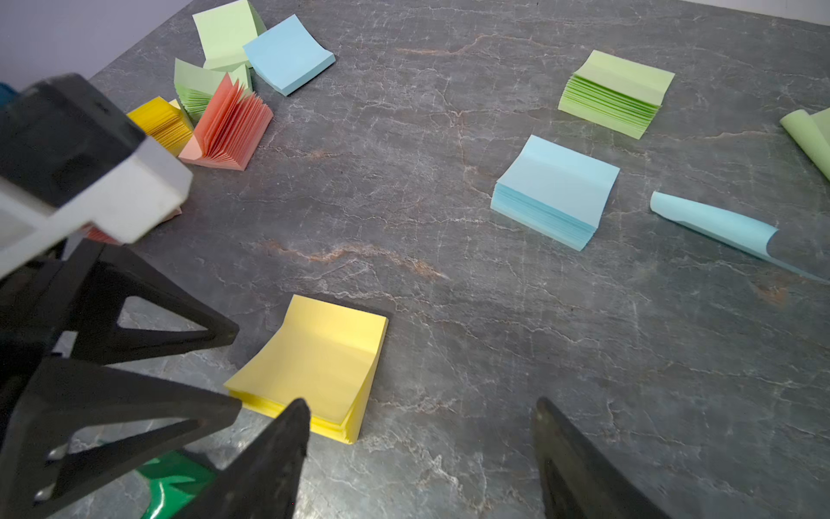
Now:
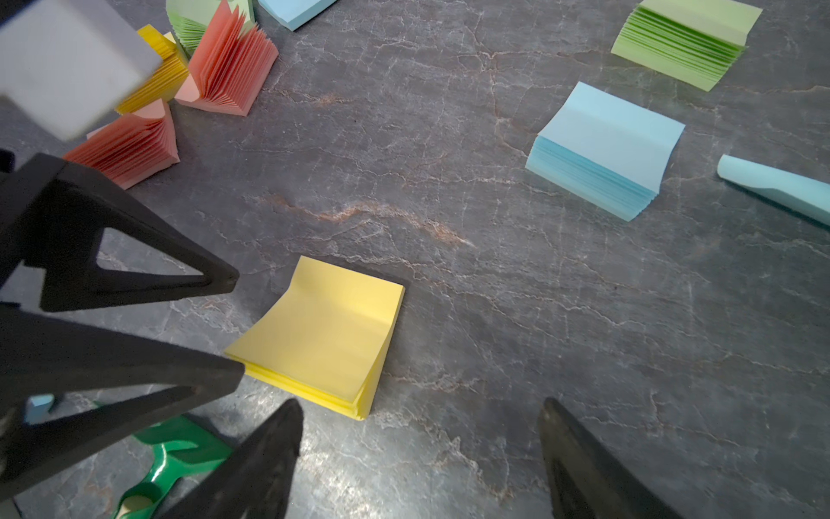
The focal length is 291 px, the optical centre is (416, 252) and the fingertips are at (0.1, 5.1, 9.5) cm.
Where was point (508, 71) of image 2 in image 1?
[473, 126]
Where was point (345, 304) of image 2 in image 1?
[334, 337]
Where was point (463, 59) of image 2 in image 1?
[434, 117]
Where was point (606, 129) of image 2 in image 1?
[555, 174]
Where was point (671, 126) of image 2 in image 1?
[608, 170]
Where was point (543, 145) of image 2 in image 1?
[502, 190]
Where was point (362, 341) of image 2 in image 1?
[350, 368]
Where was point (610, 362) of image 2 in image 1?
[571, 376]
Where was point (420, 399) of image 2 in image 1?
[404, 422]
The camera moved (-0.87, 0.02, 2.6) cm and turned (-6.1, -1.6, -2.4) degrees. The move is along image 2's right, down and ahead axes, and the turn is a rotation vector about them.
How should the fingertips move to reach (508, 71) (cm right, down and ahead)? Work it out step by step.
In image 1: (473, 126)
Lens distortion: small, but non-square pixels can throw off triangulation
Estimated depth: about 24.8 cm
Right of the camera: about 7.8 cm
Down from the camera: about -14.4 cm
From the fingertips = (right, down, depth) - fingertips = (7.8, -14.4, 24.8) - (0.1, 5.1, 9.5) = (7.7, -19.5, 15.3) cm
Would the fingertips close on that exact spot? no
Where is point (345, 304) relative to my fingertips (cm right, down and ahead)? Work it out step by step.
In image 1: (334, 337)
Lens distortion: small
Corrected for the turn = (334, 337) rotated by (6.1, 1.6, 2.4) degrees = (342, 301)
Parallax in x = 342 - 345 = -3 px, too small to triangulate
Estimated depth: about 19.0 cm
Right of the camera: about -4.7 cm
Down from the camera: about 3.2 cm
From the fingertips = (right, down, depth) - fingertips = (-4.7, 3.2, 19.0) - (0.1, 5.1, 9.5) = (-4.8, -1.9, 9.5) cm
Would the fingertips close on that exact spot? no
